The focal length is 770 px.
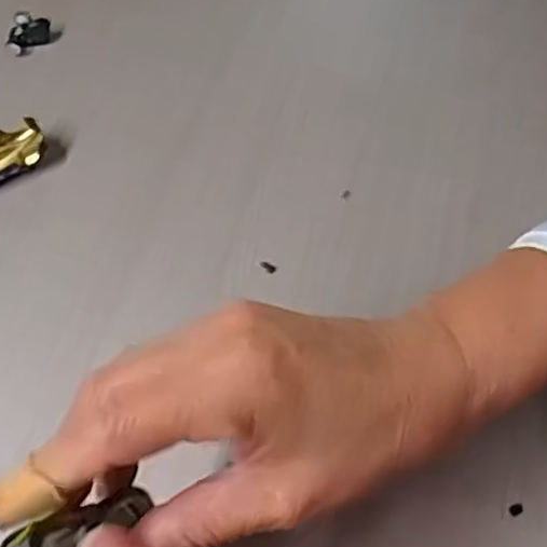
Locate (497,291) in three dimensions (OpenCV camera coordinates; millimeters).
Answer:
(85, 7, 287)

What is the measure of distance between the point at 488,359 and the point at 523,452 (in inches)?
3.07

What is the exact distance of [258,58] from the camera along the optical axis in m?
0.476

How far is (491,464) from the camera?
32.7 cm

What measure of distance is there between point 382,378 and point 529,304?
0.064m

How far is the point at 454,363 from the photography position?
0.266 metres

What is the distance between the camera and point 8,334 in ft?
1.382

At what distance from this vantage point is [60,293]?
0.437 metres

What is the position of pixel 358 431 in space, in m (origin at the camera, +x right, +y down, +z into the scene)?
(0.028, 0.049, 0.250)

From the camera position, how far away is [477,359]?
0.269 meters

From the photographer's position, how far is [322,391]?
24.5 centimetres

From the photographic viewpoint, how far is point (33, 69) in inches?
20.21

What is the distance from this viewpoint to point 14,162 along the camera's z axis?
0.455 m

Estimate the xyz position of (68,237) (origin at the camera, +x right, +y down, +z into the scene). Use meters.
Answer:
(-0.112, -0.021, 0.447)

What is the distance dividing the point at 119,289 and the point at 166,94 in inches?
4.98

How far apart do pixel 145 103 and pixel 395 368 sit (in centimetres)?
29.1
